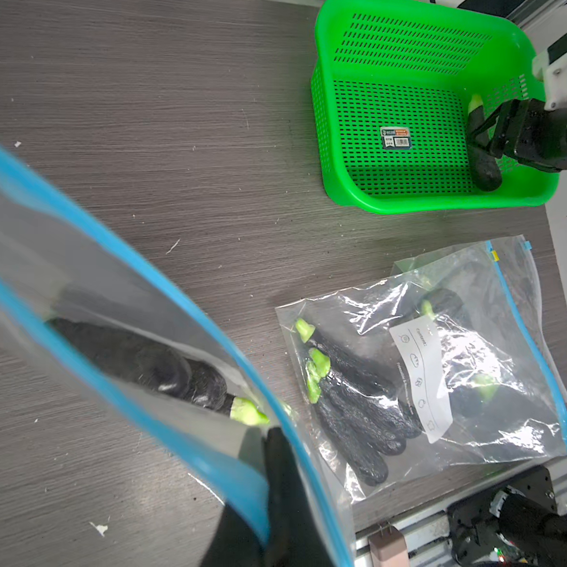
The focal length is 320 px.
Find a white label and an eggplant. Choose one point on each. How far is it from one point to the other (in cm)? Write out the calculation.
White label: pixel (417, 340), depth: about 38.5 cm
Eggplant: pixel (368, 465), depth: about 39.3 cm
Offset in the image plane: about 15.3 cm
Depth offset = 39.3 - 38.5 = 0.8 cm
Straight-line distance = sqrt(offset in the image plane^2 + depth offset^2) = sqrt(15.3^2 + 0.8^2) = 15.3 cm
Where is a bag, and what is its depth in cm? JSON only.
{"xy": [426, 372], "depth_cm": 38.3}
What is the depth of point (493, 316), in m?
0.412
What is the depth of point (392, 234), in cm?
48.9
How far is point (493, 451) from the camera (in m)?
0.412
